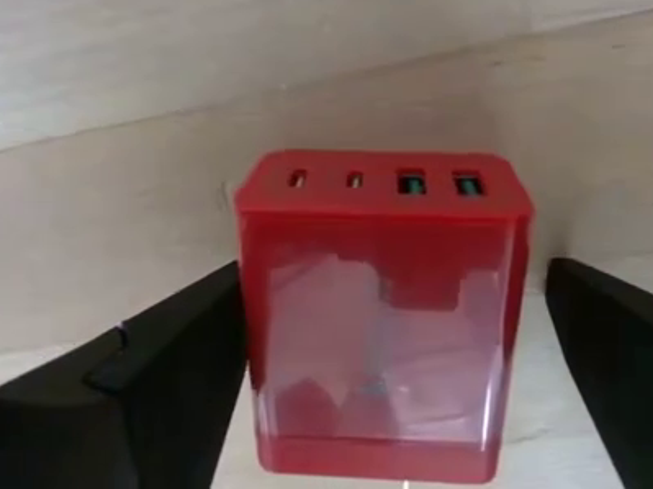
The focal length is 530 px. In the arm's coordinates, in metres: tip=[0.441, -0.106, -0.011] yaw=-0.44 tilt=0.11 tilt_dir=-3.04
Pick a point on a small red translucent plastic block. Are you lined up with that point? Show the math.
Small red translucent plastic block: pixel (383, 316)
Spot straight below the gripper: (412, 281)
Gap right in the image ~ -0.004 m
Gap up in the image ~ 0.010 m (measured parallel to the ground, though from here the point appears below the landing spot)
Image right, in the arm's axes = (cos(yaw), sin(yaw)) = (cos(-0.44), sin(-0.44)) = (0.905, -0.426)
Image up, in the arm's axes = (-sin(yaw), cos(yaw)) = (0.426, 0.905)
Move = gap right * image right + gap up * image up = -0.004 * (0.905, -0.426) + 0.010 * (0.426, 0.905) = (0.001, 0.011) m
Target = tip + move = (0.441, -0.106) + (0.001, 0.011) = (0.442, -0.095) m
Distance to move = sqrt(0.001**2 + 0.011**2) = 0.011 m
Lined up (within 0.02 m)? 0.011 < 0.02, so yes
